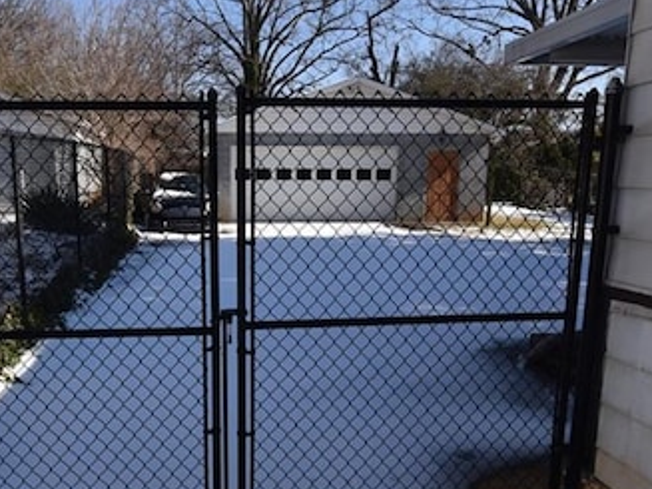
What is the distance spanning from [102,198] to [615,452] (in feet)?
27.8

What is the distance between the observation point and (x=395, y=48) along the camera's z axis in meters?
35.7

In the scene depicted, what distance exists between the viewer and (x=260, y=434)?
13.3ft

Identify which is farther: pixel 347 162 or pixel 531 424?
pixel 347 162

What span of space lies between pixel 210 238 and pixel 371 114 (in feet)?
48.2

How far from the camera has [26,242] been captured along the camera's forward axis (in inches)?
317

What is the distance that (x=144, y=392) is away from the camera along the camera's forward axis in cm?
457

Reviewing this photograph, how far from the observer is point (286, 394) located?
15.5ft

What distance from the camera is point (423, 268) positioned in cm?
1042

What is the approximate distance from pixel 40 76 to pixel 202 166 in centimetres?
2105

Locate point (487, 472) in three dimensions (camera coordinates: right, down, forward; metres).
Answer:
(0.86, 1.24, 3.62)

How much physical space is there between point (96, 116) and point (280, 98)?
43.2ft

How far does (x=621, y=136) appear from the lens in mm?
2894

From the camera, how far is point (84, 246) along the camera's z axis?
28.0ft

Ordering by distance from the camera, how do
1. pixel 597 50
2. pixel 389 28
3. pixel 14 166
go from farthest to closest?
pixel 389 28 > pixel 597 50 > pixel 14 166

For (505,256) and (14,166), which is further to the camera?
(505,256)

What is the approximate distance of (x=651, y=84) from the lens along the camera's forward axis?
9.08 ft

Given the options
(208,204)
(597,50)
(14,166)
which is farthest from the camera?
(597,50)

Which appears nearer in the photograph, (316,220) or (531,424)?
(531,424)

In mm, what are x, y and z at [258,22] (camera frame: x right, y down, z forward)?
(-3607, -11229, 34639)

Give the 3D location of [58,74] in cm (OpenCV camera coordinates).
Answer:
(-873, -549, 2116)

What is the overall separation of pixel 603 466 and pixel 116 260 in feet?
28.0

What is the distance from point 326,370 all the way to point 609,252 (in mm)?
2769
